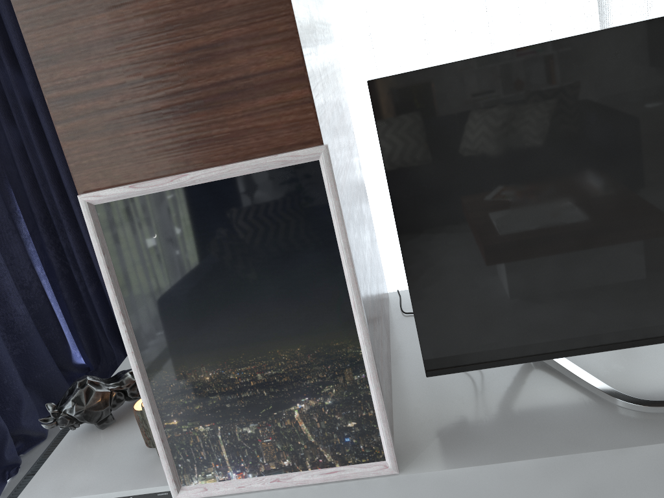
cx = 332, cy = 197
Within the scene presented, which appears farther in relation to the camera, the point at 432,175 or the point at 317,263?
the point at 432,175

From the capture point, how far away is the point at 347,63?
2485mm

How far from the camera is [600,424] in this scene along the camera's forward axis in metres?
1.20

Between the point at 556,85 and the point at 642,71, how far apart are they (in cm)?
16

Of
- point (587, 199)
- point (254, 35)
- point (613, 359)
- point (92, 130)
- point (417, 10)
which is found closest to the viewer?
point (254, 35)

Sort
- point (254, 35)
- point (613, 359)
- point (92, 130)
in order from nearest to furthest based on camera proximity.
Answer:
point (254, 35) → point (92, 130) → point (613, 359)

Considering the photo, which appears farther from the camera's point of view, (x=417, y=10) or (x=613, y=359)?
(x=417, y=10)

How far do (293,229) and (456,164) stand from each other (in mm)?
376

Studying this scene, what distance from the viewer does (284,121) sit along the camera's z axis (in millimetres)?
1054

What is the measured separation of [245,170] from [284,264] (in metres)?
0.20

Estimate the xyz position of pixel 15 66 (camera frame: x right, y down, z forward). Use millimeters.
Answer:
(-1389, -577, 2517)

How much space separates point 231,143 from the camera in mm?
1075

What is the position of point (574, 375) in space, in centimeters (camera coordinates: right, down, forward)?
(57, 41, 134)

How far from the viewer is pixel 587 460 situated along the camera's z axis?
1141 mm

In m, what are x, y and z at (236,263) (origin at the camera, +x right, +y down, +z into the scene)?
(-0.19, 0.13, 1.12)

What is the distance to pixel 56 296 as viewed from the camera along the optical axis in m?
2.84

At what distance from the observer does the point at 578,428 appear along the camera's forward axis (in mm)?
1204

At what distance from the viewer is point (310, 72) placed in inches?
42.2

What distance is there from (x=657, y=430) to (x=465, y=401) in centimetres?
40

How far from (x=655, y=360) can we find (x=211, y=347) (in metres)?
1.03

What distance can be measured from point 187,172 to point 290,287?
0.30 m

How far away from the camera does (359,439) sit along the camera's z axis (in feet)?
3.90

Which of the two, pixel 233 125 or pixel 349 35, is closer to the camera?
pixel 233 125
